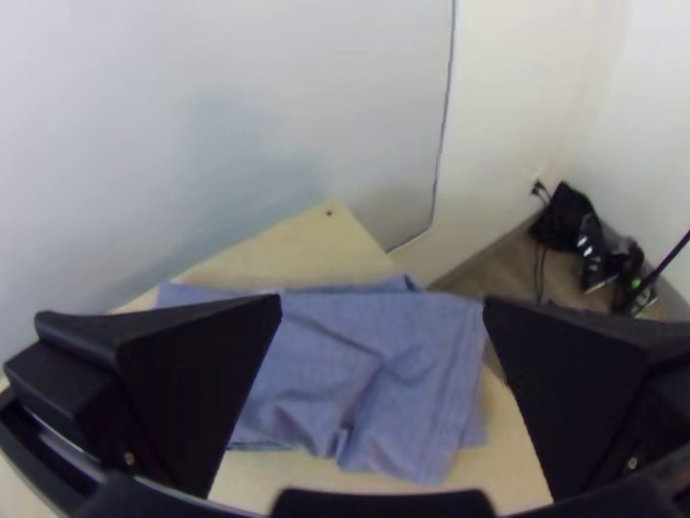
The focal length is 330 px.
pixel [553, 176]-pixel [369, 97] closer to camera:
Pixel [369, 97].
pixel [439, 264] or pixel [238, 146] in front:
Pixel [238, 146].
camera distance difference pixel [406, 220] vs pixel [116, 305]:
29 centimetres.
